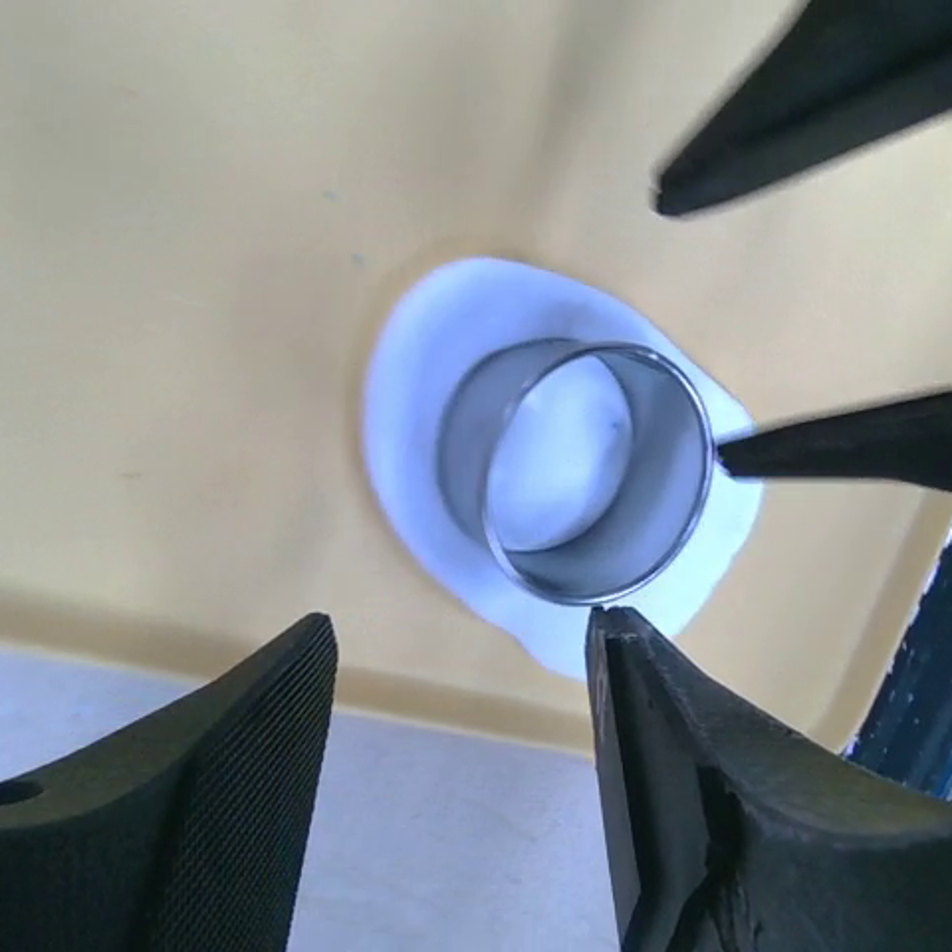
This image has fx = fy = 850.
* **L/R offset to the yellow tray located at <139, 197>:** left by 2.6 inches
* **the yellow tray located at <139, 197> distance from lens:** 6.6 inches
